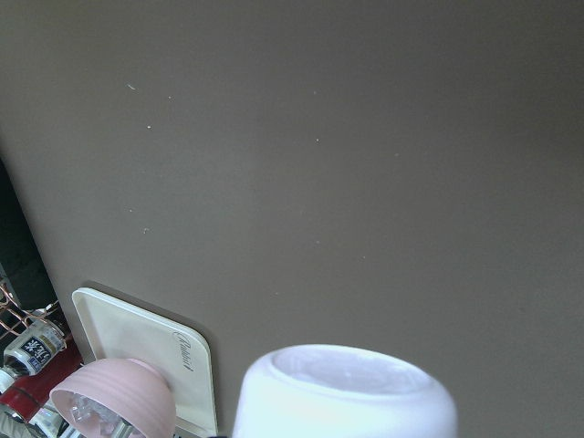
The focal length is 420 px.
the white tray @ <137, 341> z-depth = 622 mm.
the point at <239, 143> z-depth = 352 mm.
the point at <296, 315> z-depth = 458 mm.
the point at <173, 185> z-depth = 410 mm.
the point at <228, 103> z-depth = 333 mm.
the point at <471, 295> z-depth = 355 mm.
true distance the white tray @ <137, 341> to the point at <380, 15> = 550 mm.
